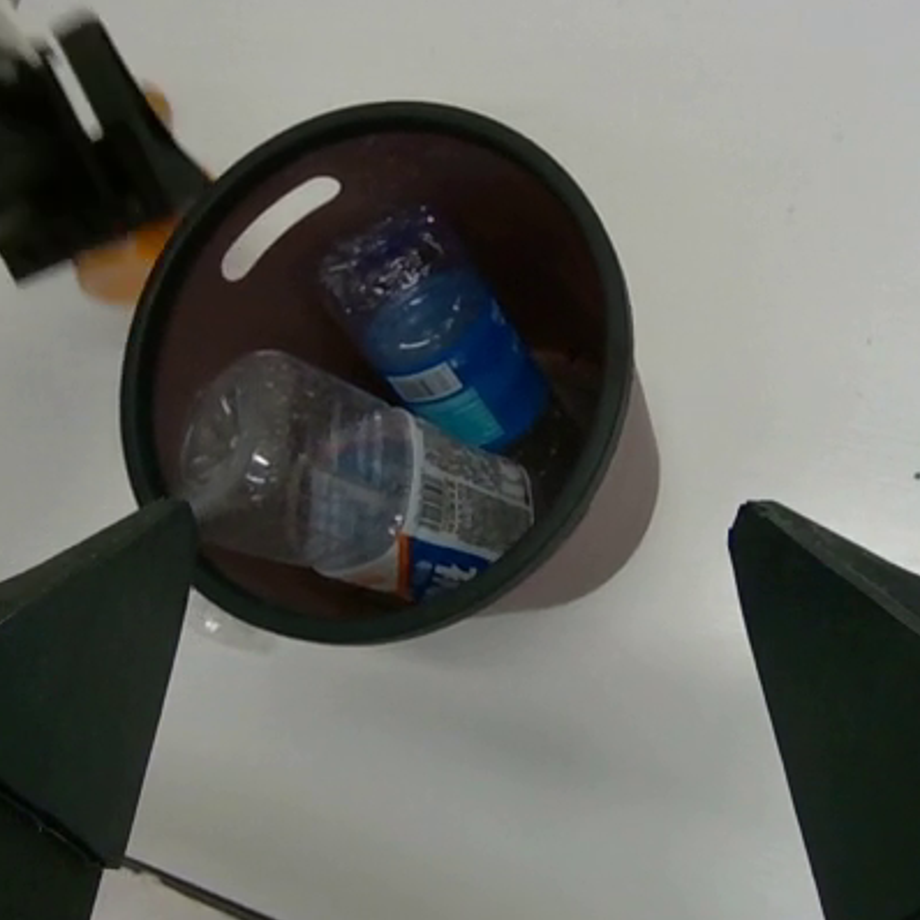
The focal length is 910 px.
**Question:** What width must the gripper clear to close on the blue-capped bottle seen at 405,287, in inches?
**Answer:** 2.4 in or so.

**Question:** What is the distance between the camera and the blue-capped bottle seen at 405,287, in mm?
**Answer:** 380 mm.

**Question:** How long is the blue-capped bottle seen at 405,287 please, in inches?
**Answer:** Approximately 4.4 in.

